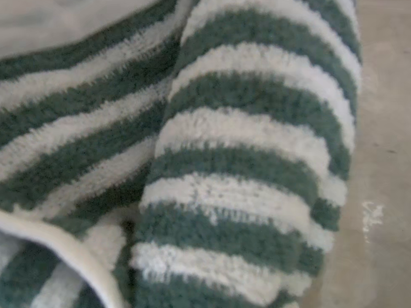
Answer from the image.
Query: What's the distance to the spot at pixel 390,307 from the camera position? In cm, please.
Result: 12.6
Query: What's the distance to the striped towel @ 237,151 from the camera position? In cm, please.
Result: 6.6
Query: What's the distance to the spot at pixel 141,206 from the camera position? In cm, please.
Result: 7.0
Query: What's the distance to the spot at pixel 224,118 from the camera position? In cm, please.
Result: 6.9
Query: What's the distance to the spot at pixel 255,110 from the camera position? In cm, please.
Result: 6.9
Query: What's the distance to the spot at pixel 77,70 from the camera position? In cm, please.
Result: 8.8
